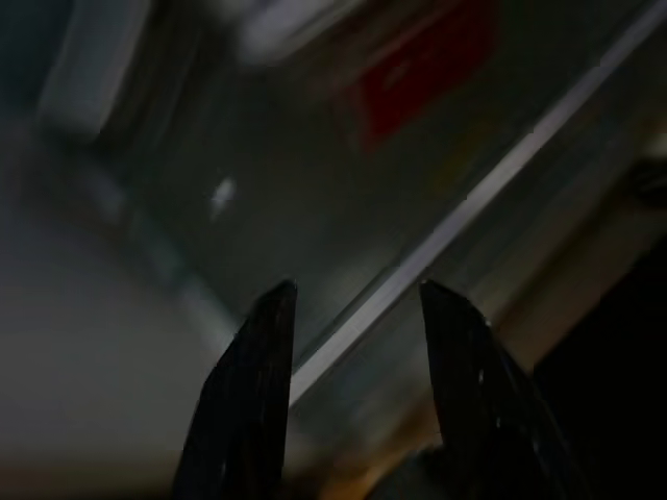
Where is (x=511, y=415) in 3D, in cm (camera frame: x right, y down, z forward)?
(2.8, 2.6, 6.7)

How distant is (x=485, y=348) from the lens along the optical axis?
3.05 inches

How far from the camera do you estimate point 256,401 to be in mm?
73

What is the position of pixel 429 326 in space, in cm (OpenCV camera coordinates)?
(2.2, 1.8, 9.9)

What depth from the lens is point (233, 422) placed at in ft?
0.223

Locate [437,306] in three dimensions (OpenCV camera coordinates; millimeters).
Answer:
(23, 13, 96)

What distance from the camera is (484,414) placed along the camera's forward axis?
70mm

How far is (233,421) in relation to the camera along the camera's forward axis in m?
0.068

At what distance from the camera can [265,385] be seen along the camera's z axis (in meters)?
0.076

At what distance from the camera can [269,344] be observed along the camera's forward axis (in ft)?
0.263

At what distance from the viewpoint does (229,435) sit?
0.066 m

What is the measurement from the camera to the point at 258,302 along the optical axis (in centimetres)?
8.8
